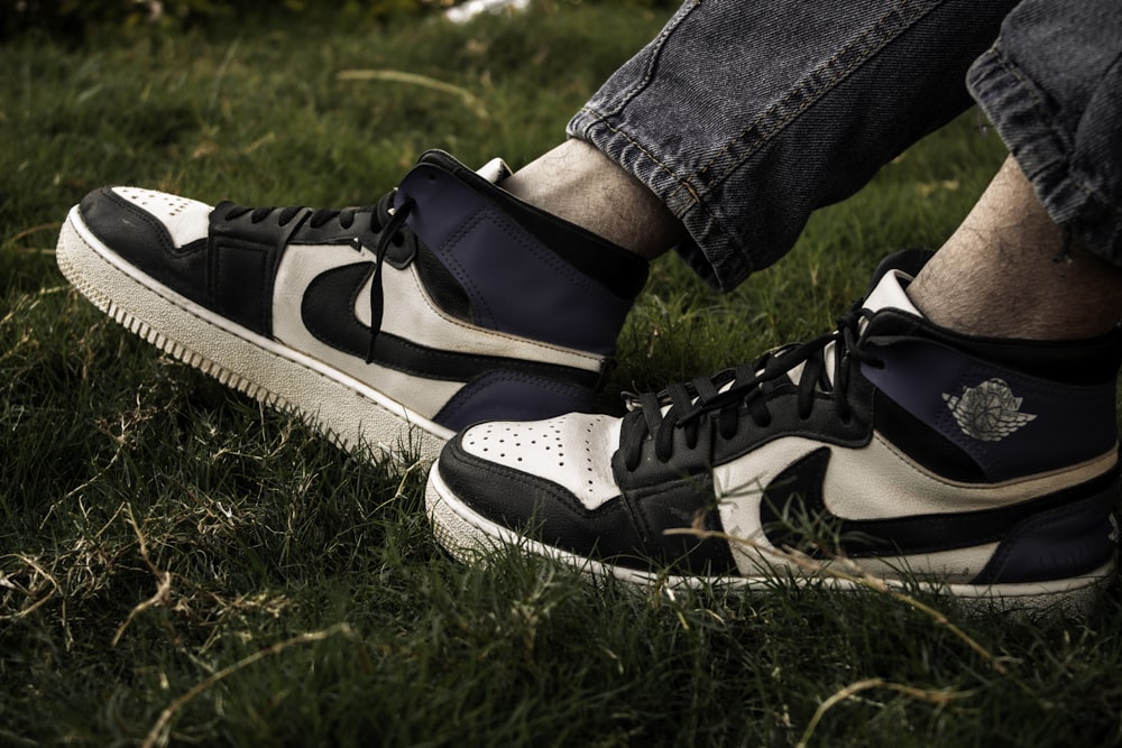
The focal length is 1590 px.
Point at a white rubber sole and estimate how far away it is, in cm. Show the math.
Location: (493, 537)
Edge pixels: (437, 532), (1087, 605)
Apparent size = √((1087 − 437)² + (605 − 532)²) = 654 px
Actual size ≈ 26.5 cm
Depth = focal length × actual size ÷ apparent size = 1590 × 26.5 ÷ 654 = 64.4 cm
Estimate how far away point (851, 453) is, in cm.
63.1
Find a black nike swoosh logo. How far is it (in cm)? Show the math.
Location: (396, 349)
Edge pixels: (302, 302), (589, 387)
Apparent size = √((589 − 302)² + (387 − 302)²) = 299 px
Actual size ≈ 14.0 cm
Depth = focal length × actual size ÷ apparent size = 1590 × 14.0 ÷ 299 = 74.4 cm
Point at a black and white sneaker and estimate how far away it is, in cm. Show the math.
Location: (367, 299)
Edge pixels: (62, 268), (618, 326)
Apparent size = √((618 − 62)² + (326 − 268)²) = 559 px
Actual size ≈ 26.1 cm
Depth = focal length × actual size ÷ apparent size = 1590 × 26.1 ÷ 559 = 74.2 cm
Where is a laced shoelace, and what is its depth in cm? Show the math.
Location: (747, 390)
Edge pixels: (619, 440), (864, 350)
Apparent size = √((864 − 619)² + (440 − 350)²) = 261 px
Actual size ≈ 10.9 cm
Depth = focal length × actual size ÷ apparent size = 1590 × 10.9 ÷ 261 = 66.4 cm
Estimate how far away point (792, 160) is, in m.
0.67
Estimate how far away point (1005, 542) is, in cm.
62.9
